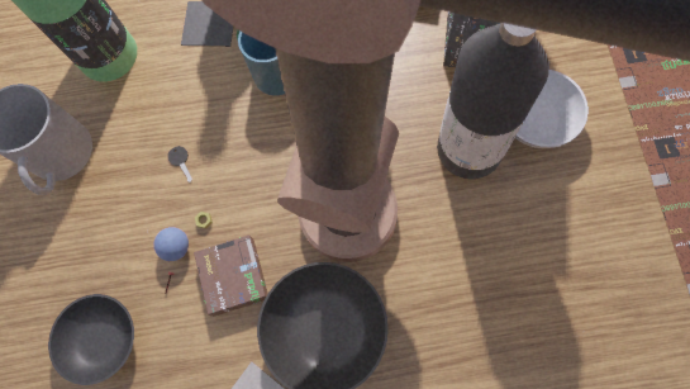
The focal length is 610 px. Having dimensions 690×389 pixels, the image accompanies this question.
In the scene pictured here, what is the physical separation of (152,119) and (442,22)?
436 mm

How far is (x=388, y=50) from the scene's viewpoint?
246mm

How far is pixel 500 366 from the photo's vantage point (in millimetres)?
731

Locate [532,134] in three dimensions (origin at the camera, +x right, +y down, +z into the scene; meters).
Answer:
(0.250, -0.080, 0.803)

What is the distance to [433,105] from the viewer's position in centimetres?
82.8

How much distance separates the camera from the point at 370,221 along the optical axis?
58.1 cm

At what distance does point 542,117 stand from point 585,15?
0.590m

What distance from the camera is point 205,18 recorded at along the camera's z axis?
88.4 cm

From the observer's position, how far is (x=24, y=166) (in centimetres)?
73.2

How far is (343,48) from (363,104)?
0.119m

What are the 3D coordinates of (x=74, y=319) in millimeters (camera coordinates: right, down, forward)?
(-336, 154, 761)

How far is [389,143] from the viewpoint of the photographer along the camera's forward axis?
1.928 feet

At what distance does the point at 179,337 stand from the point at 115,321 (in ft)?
0.274

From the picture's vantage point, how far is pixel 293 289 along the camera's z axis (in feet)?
2.448
